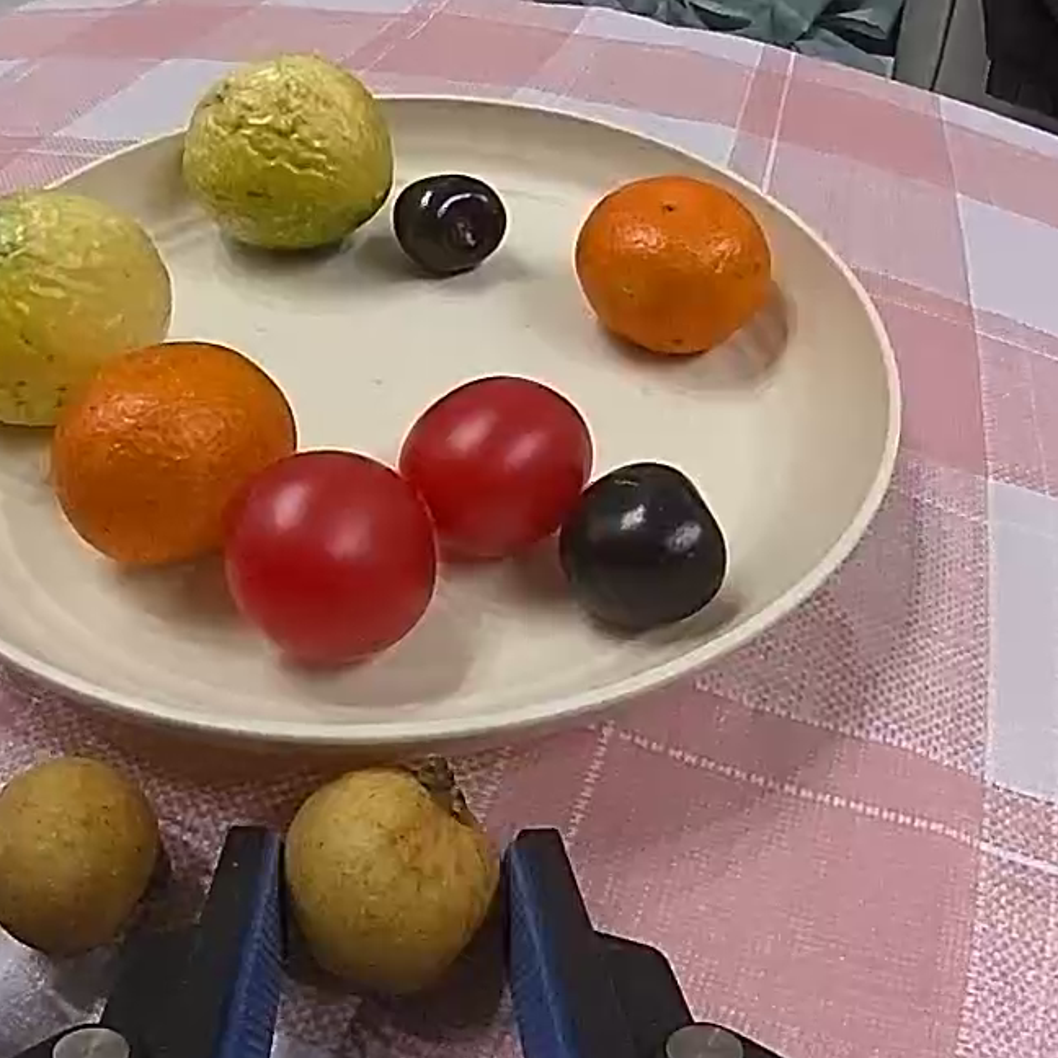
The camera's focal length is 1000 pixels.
Q: Does the red tomato seen at (328, 541) come in wider than 2 inches?
A: No
Q: right or left: where does the plate seen at (782, 423) have to go to get to the red tomato seen at (328, 541)?
A: Left
